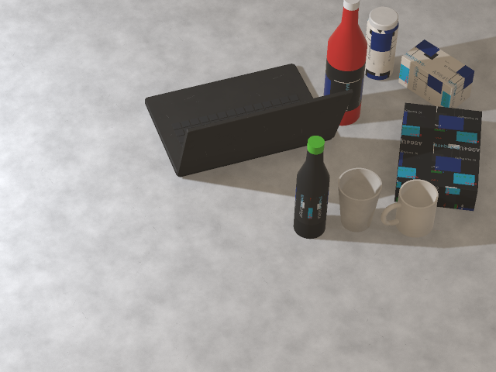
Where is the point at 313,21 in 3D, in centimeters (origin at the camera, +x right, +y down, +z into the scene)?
(13.9, -34.8, 328.6)

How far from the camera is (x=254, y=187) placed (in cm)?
296.8

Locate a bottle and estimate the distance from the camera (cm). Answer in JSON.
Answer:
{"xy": [347, 60], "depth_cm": 295.1}

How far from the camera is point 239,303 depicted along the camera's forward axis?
278.3 centimetres

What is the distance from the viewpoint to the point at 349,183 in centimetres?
288.5

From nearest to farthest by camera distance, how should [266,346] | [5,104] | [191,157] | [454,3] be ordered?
[266,346] → [191,157] → [5,104] → [454,3]

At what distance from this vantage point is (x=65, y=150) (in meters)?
3.022

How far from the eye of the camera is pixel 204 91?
3122mm

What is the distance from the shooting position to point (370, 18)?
307.0 centimetres

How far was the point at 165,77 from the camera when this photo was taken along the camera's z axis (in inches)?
124.59

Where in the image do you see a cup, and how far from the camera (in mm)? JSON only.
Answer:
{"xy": [358, 198], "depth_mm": 2914}

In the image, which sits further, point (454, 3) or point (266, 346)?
point (454, 3)

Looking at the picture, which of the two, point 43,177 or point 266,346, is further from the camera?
point 43,177

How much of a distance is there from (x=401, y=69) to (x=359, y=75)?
0.572 feet

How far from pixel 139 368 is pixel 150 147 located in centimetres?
52.3

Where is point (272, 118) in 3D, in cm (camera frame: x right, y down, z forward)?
(4.5, -12.5, 285.8)

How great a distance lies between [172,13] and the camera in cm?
329.3

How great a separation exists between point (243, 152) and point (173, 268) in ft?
0.935

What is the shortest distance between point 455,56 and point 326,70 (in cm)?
35.4
